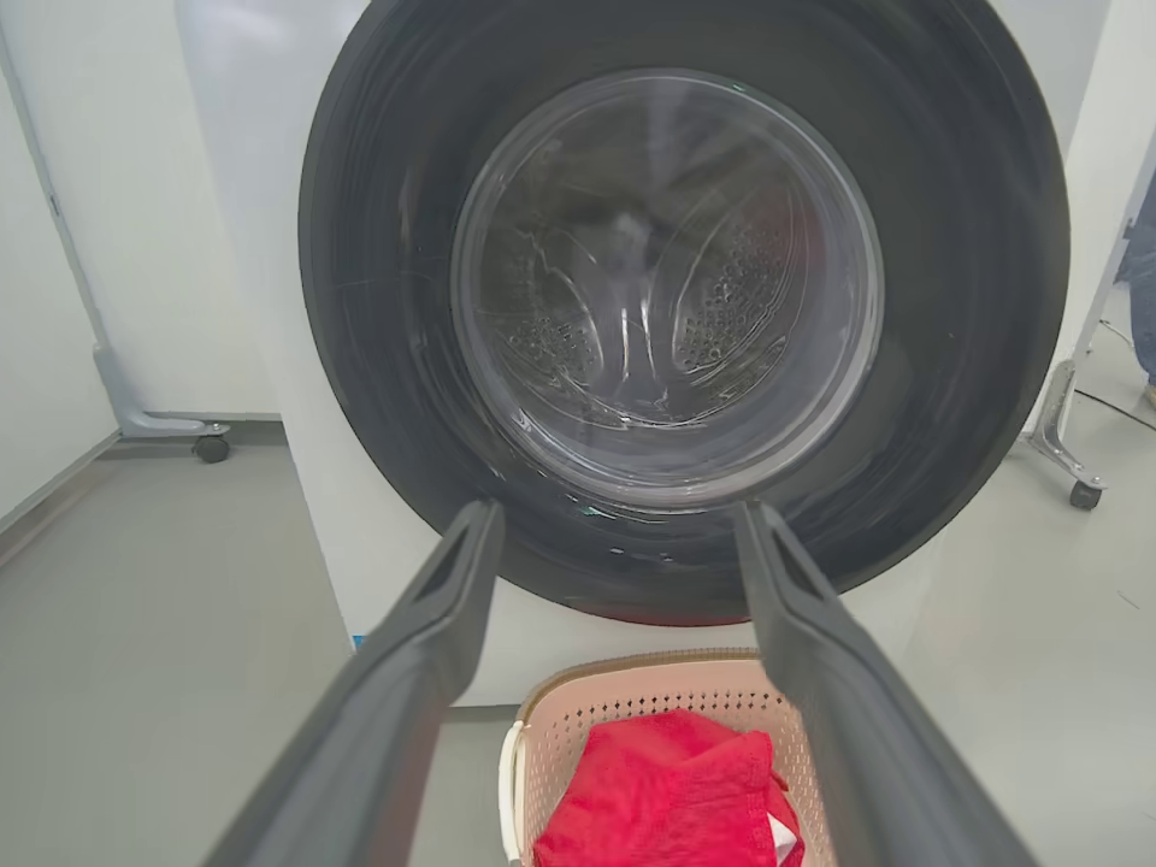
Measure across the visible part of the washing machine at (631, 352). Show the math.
Physical size ≈ 50.6 cm
Edge pixels: (263, 352), (1054, 352)
Size in the image = 1054 - 263 = 791 px
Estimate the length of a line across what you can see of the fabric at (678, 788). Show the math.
Physical size ≈ 17.5 cm
Edge pixels: (567, 788), (783, 788)
Size in the image = 783 - 567 = 216 px
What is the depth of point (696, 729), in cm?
50.8
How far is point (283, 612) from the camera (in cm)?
73.2
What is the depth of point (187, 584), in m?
0.770
